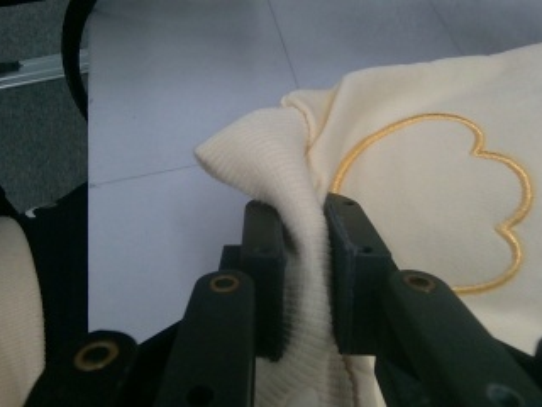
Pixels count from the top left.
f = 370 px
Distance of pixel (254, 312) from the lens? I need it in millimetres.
64 mm.
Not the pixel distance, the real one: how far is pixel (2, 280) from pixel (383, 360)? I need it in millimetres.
221 mm.
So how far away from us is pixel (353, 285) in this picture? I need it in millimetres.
77 mm.
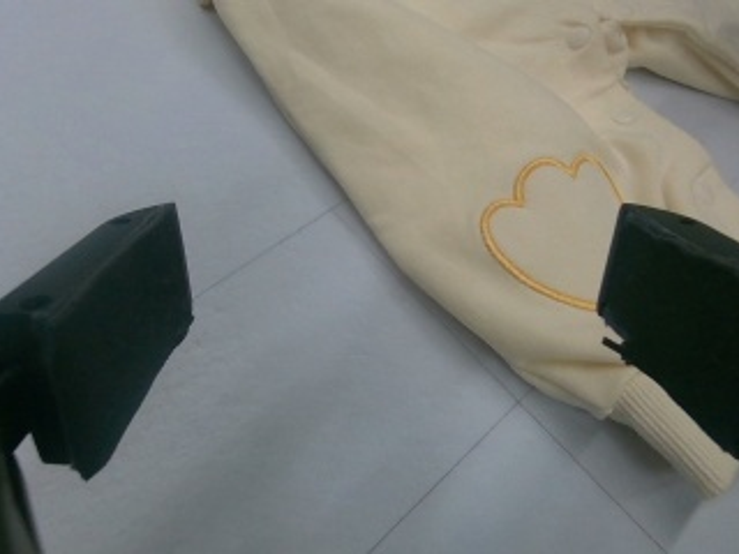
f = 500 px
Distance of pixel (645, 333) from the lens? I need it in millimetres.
85 mm.
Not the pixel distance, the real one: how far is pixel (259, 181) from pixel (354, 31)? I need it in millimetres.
66 mm.
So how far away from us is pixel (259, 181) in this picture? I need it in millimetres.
189 mm.
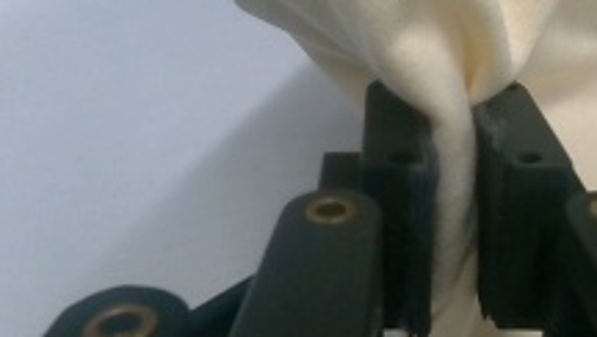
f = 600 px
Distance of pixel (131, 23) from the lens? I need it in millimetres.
206 mm.
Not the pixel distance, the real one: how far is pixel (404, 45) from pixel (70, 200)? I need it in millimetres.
120 mm.
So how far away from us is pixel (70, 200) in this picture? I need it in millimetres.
179 mm.
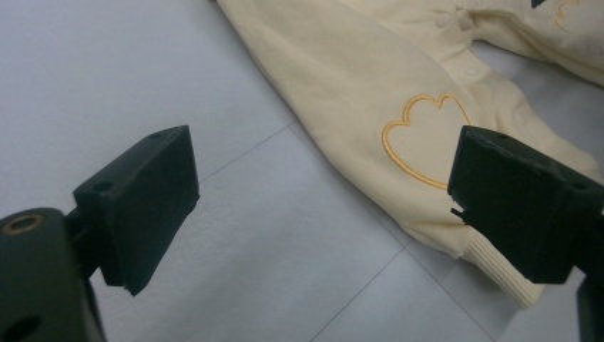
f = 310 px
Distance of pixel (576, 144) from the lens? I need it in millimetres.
194 mm.
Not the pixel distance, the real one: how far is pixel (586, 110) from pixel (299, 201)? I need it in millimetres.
208 mm.
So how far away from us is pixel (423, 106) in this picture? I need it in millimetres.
169 mm.
